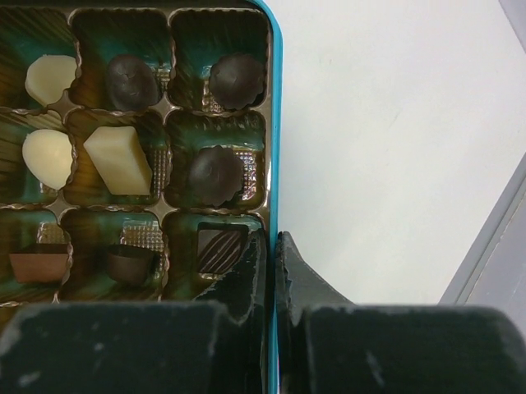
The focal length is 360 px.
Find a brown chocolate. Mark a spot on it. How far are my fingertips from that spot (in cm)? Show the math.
Where the fingertips would meet: pixel (272, 238), depth ≈ 15.0 cm
Brown chocolate: pixel (39, 262), depth ≈ 17.4 cm
Ahead = object depth − fingertip depth = 17.4 − 15.0 = 2.4 cm
Right of the fingertips ≈ -11.5 cm
Down from the fingertips ≈ 1.5 cm
Total distance = √(ahead² + right² + down²) = √(2.4² + (-11.5)² + 1.5²) = 11.8 cm
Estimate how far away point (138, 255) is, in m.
0.179
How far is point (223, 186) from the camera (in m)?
0.168
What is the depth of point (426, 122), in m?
0.370
